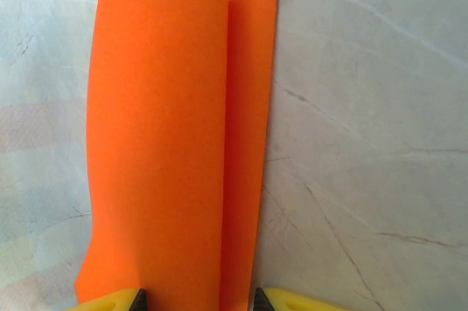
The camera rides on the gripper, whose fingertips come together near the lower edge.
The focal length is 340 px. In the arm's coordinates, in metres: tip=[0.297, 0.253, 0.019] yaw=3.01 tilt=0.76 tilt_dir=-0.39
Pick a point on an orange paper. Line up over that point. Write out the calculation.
Orange paper: at (180, 73)
Spot straight below the gripper: (206, 301)
Gap right in the image ≈ -0.007 m
Gap up in the image ≈ 0.061 m
Image right, in the arm's axes = (cos(yaw), sin(yaw)) = (cos(3.01), sin(3.01)) = (-0.991, 0.131)
Image up, in the arm's axes = (-sin(yaw), cos(yaw)) = (-0.131, -0.991)
Move = gap right * image right + gap up * image up = -0.007 * (-0.991, 0.131) + 0.061 * (-0.131, -0.991) = (-0.001, -0.061) m
Target = tip + move = (0.297, 0.253) + (-0.001, -0.061) = (0.296, 0.192) m
Distance to move = sqrt((-0.001)^2 + (-0.061)^2) = 0.061 m
Lined up before the move (within 0.02 m)? 0.061 >= 0.02, so no
